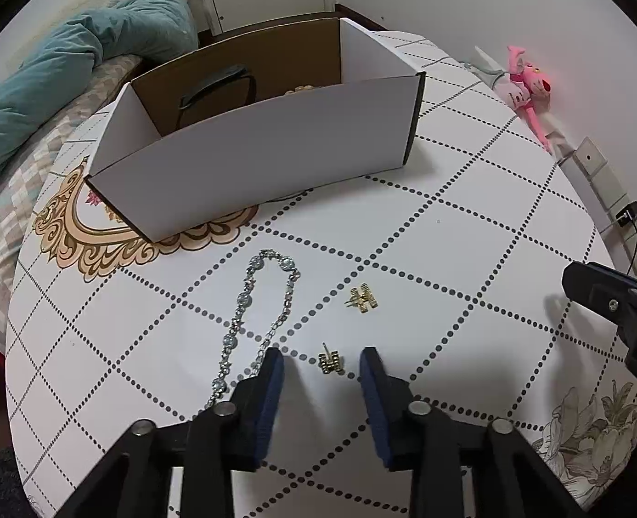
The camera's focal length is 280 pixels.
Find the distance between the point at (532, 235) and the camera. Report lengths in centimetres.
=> 15.0 centimetres.
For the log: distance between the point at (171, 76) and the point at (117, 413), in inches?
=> 9.5 inches.
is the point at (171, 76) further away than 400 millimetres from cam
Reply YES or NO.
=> NO.
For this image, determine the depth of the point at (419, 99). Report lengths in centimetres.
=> 12.8 centimetres.
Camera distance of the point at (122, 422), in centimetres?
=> 11.6 centimetres.
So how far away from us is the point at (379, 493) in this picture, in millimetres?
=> 97 millimetres.
